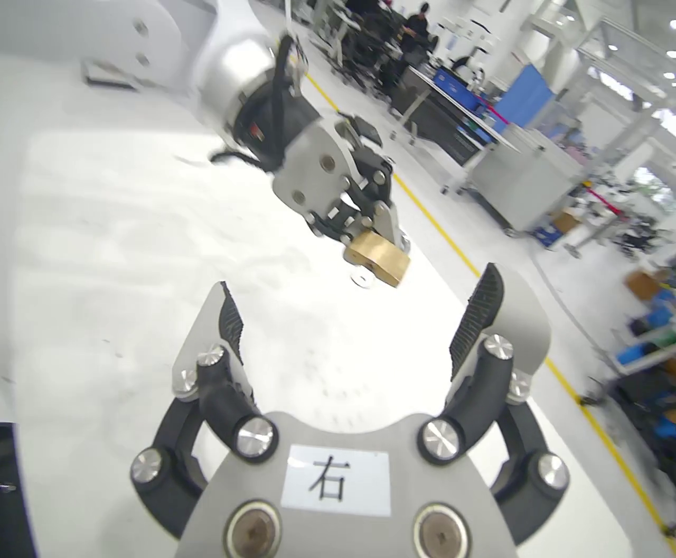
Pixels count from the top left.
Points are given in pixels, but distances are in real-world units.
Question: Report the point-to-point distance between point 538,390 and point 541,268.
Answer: 172 centimetres.

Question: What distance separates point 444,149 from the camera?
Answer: 288 centimetres.

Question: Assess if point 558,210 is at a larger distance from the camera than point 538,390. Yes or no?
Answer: Yes.

